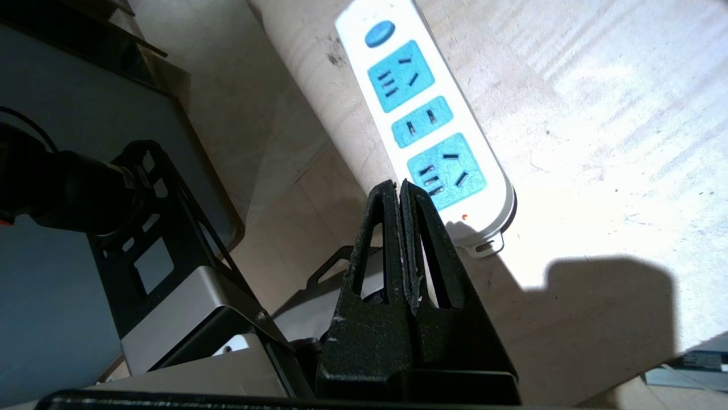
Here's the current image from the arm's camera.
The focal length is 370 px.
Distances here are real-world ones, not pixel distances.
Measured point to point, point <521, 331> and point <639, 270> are 6cm apart.
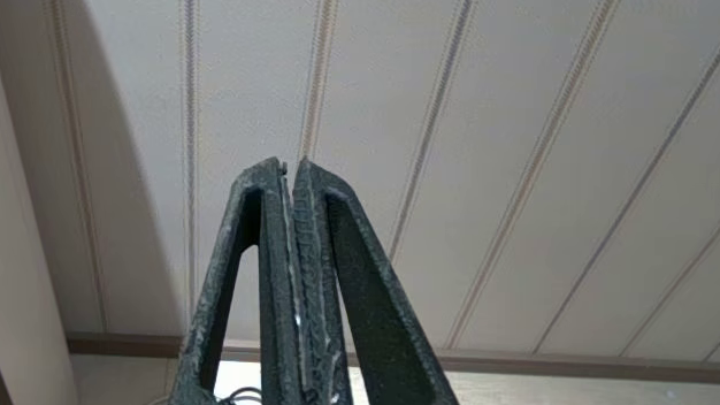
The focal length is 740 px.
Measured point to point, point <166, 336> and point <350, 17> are 64cm apart.
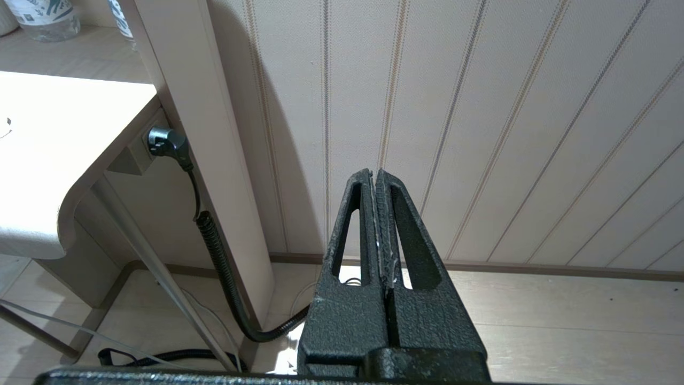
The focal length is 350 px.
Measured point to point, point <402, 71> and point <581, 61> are 32cm apart.
